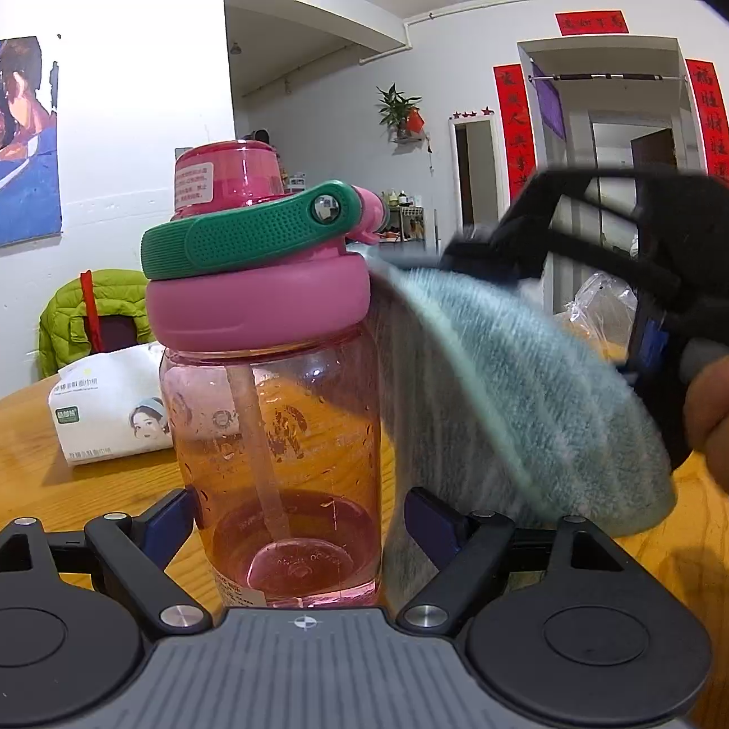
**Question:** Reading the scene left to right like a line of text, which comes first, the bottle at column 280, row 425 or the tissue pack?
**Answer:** the tissue pack

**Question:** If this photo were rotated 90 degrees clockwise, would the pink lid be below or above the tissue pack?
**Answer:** below

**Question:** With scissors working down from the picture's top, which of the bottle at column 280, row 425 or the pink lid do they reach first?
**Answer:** the pink lid

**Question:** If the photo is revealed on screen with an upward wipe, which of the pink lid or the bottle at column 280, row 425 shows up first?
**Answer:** the bottle

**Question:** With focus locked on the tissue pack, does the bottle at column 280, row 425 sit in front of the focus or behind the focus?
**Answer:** in front of the focus

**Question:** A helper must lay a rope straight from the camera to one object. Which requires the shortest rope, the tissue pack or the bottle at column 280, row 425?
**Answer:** the bottle

